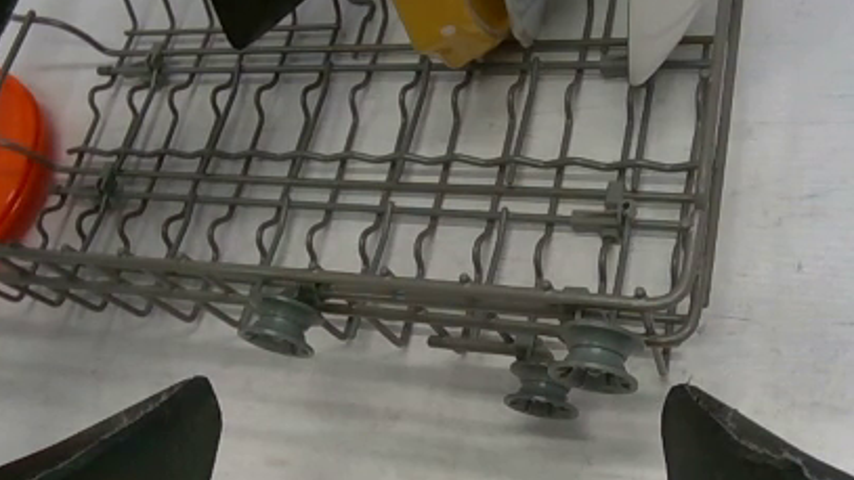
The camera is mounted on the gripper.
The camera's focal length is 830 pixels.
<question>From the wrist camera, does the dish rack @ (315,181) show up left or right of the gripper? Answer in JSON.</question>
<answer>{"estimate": "left"}</answer>
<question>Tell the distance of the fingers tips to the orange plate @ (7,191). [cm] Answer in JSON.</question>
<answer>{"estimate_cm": 41.9}</answer>
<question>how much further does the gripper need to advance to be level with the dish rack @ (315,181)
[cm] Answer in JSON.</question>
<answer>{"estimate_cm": 23.7}</answer>
